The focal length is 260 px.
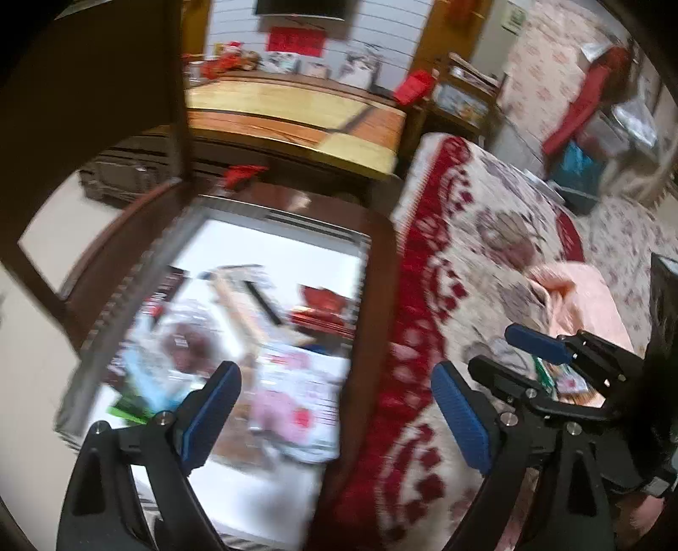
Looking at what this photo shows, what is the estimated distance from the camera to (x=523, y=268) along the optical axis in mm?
459

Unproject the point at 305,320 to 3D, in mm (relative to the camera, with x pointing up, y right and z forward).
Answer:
(-22, -24, 212)

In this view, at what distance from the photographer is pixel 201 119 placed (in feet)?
1.69

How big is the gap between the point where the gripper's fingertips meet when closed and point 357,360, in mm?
119

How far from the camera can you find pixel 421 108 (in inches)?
43.71

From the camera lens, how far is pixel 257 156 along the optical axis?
1.739ft

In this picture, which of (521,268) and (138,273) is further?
(521,268)

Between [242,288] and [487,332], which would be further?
[487,332]

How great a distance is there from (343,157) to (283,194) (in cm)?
18.7

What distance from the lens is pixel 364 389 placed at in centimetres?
22.8

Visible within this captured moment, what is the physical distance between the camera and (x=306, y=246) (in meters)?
0.32

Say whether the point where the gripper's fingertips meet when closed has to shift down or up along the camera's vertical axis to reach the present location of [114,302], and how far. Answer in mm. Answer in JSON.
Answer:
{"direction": "up", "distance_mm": 26}

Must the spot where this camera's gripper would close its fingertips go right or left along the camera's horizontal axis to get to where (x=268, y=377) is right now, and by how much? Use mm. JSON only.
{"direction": "left", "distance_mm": 42}

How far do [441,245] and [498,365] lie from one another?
1.039ft

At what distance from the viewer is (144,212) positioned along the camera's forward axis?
0.31 m

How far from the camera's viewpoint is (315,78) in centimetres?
139.7

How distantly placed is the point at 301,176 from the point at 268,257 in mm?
340

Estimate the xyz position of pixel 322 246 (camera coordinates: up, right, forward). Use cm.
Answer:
(5.7, -1.6, 31.9)

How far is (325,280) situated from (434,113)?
1346mm

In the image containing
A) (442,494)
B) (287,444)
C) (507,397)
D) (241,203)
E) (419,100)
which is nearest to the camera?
(507,397)

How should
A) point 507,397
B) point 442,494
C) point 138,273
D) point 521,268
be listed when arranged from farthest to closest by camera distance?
point 521,268 > point 138,273 > point 442,494 > point 507,397

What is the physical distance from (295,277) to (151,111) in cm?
32.5

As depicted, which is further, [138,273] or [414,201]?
[414,201]

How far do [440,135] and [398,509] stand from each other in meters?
0.78

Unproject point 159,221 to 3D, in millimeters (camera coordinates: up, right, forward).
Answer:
(104, -254, 305)

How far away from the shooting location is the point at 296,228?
0.31 meters

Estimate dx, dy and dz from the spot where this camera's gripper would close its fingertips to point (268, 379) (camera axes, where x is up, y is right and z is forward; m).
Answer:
(-0.020, -0.043, 0.026)
